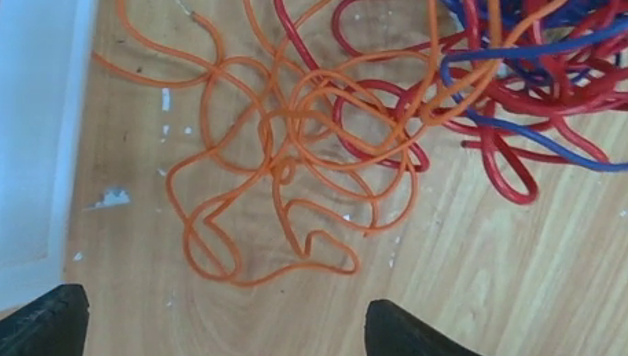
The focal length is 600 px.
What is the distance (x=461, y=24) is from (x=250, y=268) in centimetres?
11.2

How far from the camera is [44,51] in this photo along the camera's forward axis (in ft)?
0.509

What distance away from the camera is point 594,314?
25.2cm

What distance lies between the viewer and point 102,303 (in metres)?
0.223

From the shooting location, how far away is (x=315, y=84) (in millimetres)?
207

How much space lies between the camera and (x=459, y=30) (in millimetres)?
205

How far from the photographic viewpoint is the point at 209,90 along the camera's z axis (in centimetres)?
20.2

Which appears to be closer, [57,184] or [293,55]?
[57,184]

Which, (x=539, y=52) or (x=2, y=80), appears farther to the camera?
(x=539, y=52)

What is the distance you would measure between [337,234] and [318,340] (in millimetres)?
47

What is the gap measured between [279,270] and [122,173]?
0.228 feet

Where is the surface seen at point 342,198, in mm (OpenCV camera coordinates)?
(9, 8, 222)

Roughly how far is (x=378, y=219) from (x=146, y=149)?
0.089 metres

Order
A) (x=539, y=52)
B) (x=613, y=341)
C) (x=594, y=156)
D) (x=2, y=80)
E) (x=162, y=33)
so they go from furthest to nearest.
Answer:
(x=613, y=341), (x=594, y=156), (x=162, y=33), (x=539, y=52), (x=2, y=80)

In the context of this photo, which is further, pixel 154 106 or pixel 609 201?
pixel 609 201

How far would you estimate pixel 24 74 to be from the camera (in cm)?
15.3

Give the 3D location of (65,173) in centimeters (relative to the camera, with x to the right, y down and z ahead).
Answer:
(-7.6, -0.2, 17.3)

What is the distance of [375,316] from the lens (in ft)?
0.454

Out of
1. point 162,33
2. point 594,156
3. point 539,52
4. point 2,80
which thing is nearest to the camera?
point 2,80

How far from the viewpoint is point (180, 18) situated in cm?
19.4

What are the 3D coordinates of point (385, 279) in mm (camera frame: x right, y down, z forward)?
(27, 40, 235)

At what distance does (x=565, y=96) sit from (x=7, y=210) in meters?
0.163

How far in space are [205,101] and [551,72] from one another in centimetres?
10.5
